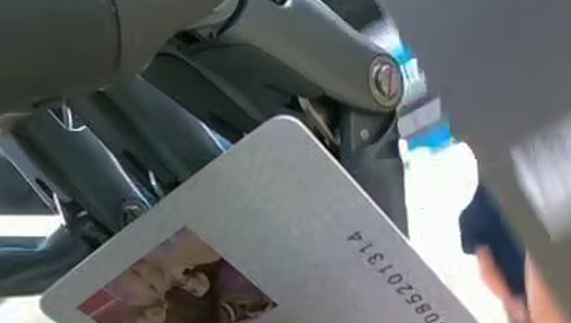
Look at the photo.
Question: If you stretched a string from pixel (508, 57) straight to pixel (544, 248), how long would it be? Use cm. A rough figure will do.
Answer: ~8 cm

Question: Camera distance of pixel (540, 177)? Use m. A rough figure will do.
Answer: The depth is 0.26 m.

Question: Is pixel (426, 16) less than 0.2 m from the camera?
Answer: no

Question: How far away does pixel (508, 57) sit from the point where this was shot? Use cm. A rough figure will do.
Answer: 25 cm.

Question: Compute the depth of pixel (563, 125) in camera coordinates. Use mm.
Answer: Somewhere near 247 mm.

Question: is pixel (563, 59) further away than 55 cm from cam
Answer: no

